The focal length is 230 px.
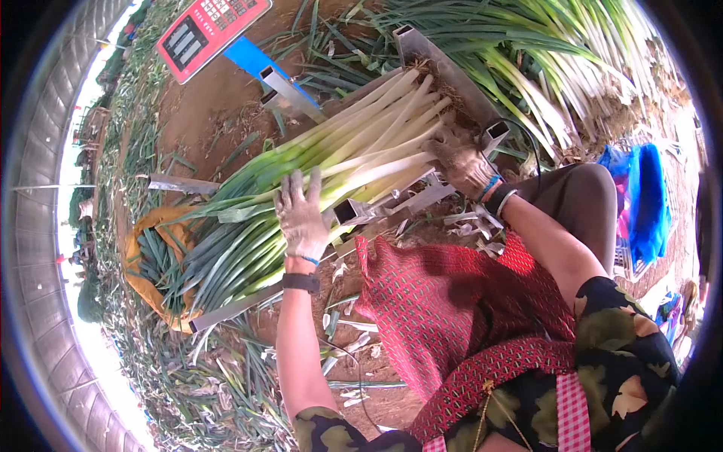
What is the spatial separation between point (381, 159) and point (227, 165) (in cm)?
95.6

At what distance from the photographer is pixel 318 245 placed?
0.393 meters

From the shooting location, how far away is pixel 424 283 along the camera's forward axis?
13.34 inches

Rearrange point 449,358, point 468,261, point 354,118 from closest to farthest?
point 449,358
point 354,118
point 468,261

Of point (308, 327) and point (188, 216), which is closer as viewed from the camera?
point (308, 327)

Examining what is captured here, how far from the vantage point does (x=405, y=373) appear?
0.367m

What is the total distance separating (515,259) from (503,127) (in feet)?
1.156

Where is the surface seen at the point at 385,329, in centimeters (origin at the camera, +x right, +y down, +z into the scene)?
(3.8, 16.0, 32.9)

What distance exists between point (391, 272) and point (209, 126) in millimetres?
1300

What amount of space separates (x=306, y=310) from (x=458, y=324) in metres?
0.244

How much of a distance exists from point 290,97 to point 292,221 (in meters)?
0.236

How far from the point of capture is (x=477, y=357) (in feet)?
0.806

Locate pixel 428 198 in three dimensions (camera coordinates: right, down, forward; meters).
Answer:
(0.143, -0.056, 0.475)

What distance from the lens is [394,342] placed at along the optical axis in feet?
1.093

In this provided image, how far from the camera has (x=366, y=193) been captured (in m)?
0.494

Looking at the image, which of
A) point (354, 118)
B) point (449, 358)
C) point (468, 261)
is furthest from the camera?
point (468, 261)

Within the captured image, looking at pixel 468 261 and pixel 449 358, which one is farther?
pixel 468 261

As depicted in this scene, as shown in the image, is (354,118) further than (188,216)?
No

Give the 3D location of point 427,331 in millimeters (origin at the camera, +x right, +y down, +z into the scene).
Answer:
(101, 163, 317)

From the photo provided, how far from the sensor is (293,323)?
12.56 inches

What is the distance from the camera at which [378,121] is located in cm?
46.5

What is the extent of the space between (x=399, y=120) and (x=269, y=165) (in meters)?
0.330

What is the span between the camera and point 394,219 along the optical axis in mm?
490
